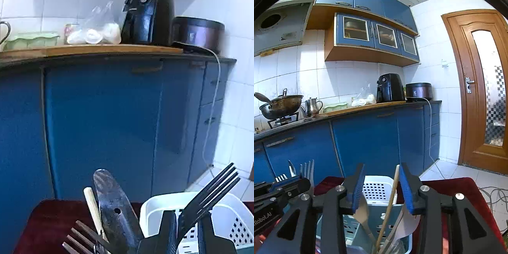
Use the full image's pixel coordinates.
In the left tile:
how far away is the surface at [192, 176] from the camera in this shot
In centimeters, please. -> roughly 135.6 cm
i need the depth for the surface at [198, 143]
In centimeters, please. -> roughly 128.6 cm
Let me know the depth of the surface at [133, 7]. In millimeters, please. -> roughly 993 mm
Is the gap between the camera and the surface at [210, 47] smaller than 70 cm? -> no
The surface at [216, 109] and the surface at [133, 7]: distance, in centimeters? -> roughly 78.0 cm
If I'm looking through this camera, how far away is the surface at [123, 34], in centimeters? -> roughly 103.4 cm
